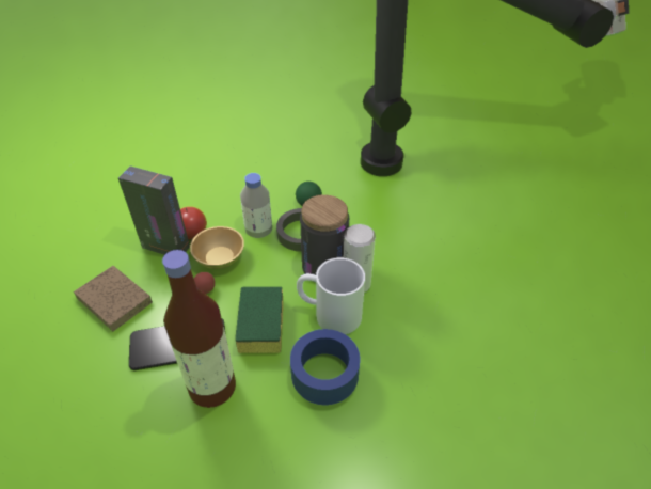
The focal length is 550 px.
By how much does the camera's distance to the box at pixel (154,210) exceed its distance to the bottle at pixel (197,335)? Measure in cm.
Answer: about 26.7 centimetres
Does the bowl at pixel (217,247) fall at a range of less than 260 centimetres from the camera? Yes or no?
Answer: yes
what is distance of the spot at (145,57) to the camera
Measure in cm.
Answer: about 161.9 centimetres
How far is the spot at (145,57) located from the bowl at pixel (217,247)? Measure in cm.
Answer: about 83.7 centimetres
In this picture, how far from the camera is the ball at pixel (306,191)? Measure in cm.
Answer: about 112.6 centimetres
I need to know which is nearer the camera, the spot at (199,216) or the spot at (358,305).
Answer: the spot at (358,305)
Determine whether the spot at (99,176) is positioned at a distance of less than 230 centimetres from the camera. Yes or no?
Answer: yes
Which is at less depth: the spot at (226,393) or the spot at (183,245)?
Answer: the spot at (226,393)
